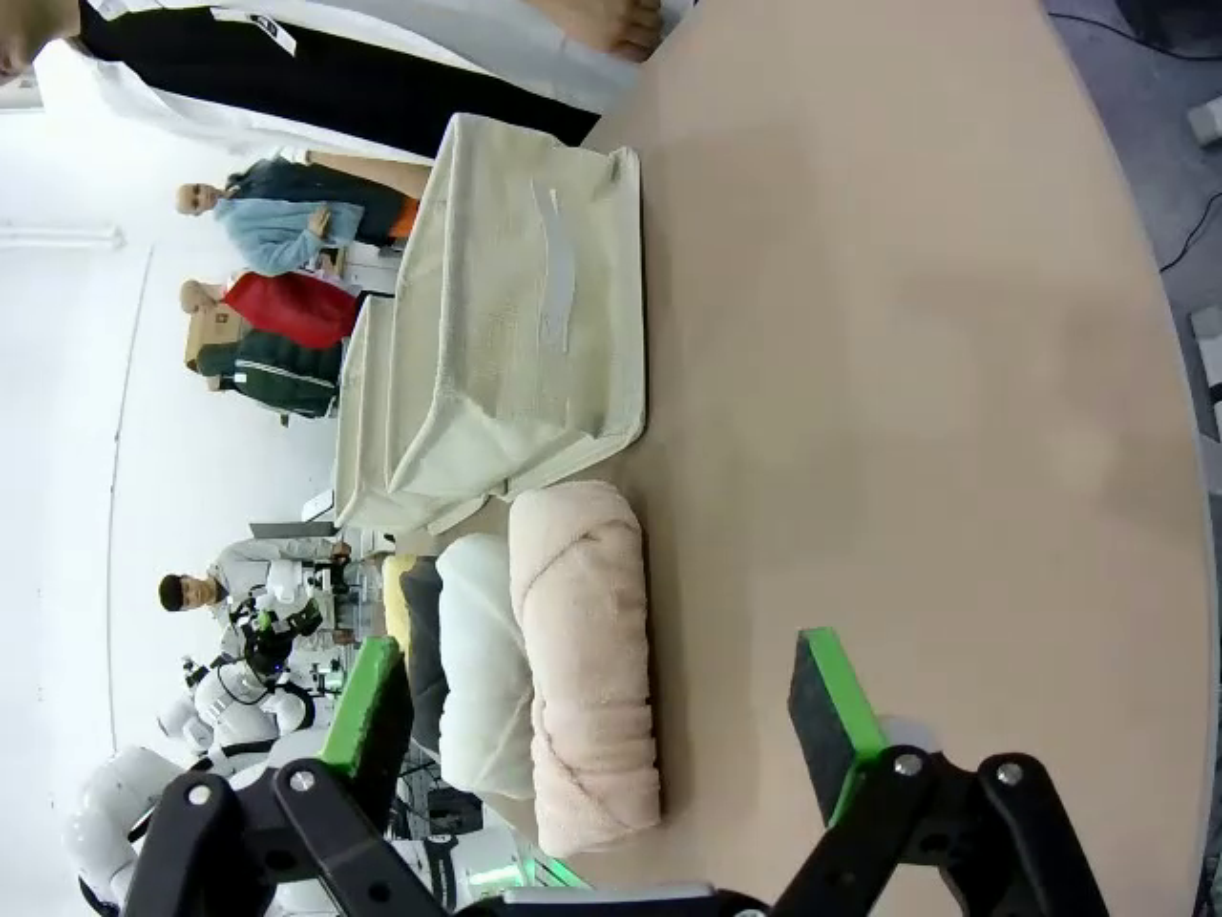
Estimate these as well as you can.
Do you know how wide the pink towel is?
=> 6.4 centimeters
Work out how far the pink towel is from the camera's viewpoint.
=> 37.8 centimeters
